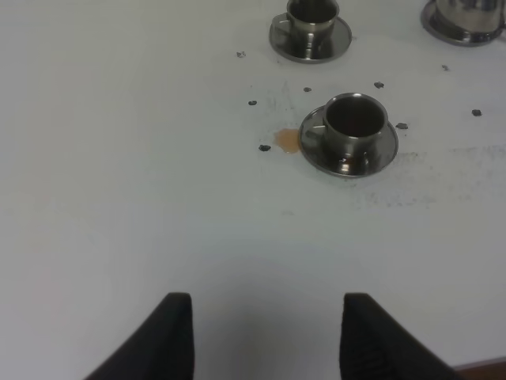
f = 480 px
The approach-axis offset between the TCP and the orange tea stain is 34.5cm.
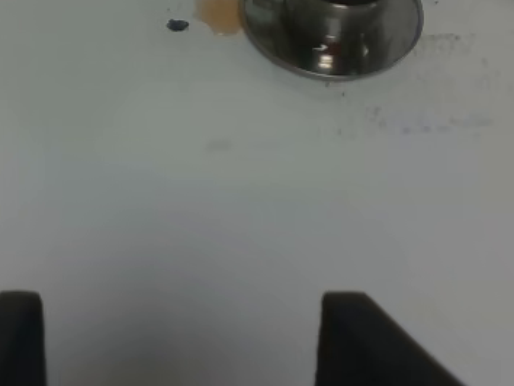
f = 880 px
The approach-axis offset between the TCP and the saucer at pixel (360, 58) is 30.5cm.
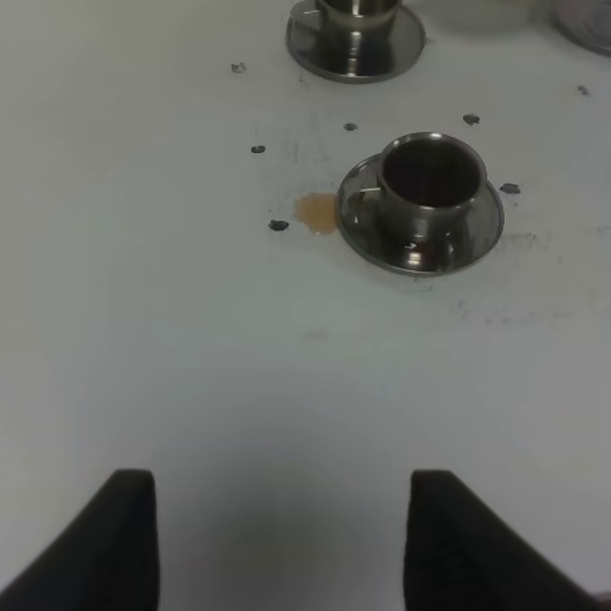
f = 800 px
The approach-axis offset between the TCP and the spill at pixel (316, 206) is 34.6cm.
